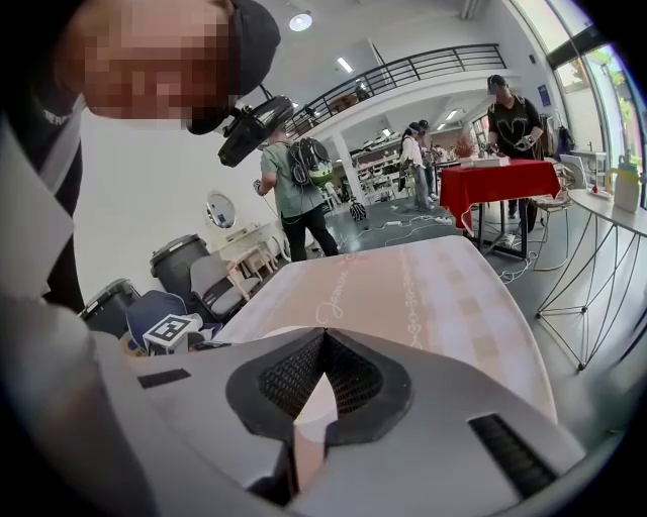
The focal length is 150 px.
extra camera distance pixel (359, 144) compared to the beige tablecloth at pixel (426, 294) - 4.7 meters
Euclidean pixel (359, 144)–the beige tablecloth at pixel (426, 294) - 6.3 meters
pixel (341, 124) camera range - 3.4 meters
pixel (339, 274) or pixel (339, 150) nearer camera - pixel (339, 274)
